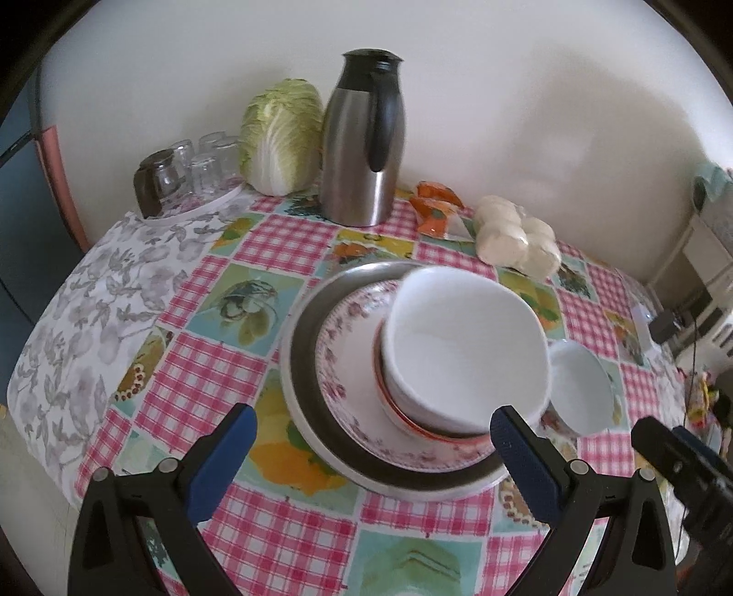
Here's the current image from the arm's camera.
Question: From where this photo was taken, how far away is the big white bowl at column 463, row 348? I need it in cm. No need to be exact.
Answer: 21

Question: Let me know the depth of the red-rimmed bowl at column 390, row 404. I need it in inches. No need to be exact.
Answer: 6

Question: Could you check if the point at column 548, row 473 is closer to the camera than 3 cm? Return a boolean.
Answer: False

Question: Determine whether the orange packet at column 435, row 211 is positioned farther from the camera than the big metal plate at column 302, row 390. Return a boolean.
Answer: True

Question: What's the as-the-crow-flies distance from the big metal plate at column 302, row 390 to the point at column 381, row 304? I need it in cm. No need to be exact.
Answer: 12

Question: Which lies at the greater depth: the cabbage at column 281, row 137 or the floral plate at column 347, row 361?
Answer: cabbage

